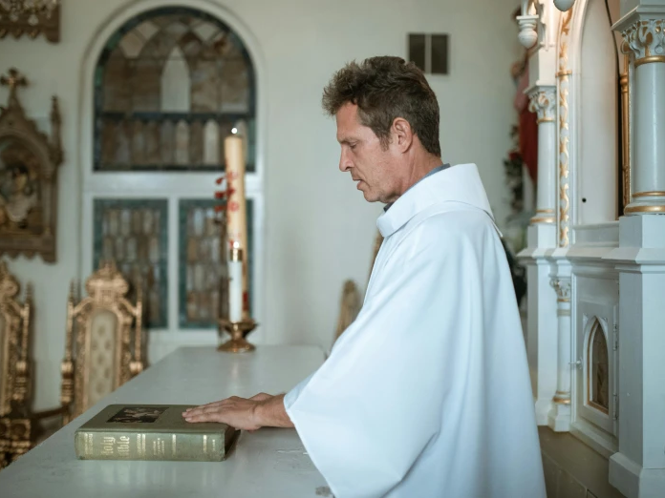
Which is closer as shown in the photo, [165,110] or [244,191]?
[244,191]

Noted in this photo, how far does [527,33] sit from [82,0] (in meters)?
3.69

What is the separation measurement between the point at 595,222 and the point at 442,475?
2.62 meters

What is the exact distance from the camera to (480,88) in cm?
563

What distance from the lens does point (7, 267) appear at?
5491mm

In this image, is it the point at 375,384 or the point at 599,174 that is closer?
the point at 375,384

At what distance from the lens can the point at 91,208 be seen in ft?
18.7

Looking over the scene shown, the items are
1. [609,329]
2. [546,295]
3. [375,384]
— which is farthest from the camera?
[546,295]

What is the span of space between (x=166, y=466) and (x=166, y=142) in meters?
4.60

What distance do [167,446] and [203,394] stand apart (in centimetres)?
69

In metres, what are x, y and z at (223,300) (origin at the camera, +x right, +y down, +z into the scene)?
(-0.89, 0.42, 5.74)

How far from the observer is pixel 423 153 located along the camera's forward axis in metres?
1.66

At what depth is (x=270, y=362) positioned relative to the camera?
3033 mm

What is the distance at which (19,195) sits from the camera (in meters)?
5.64

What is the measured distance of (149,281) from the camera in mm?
5740

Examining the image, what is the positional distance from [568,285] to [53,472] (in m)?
2.97

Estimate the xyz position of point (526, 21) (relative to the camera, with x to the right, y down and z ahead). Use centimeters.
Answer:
(102, -119, 368)

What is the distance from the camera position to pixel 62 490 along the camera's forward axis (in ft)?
4.43

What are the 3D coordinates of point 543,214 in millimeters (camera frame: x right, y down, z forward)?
(1220, -202, 4060)

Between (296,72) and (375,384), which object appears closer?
(375,384)

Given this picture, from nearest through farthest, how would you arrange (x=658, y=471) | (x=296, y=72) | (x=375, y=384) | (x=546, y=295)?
(x=375, y=384)
(x=658, y=471)
(x=546, y=295)
(x=296, y=72)

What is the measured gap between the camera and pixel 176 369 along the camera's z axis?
108 inches

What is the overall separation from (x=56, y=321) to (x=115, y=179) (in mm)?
1220
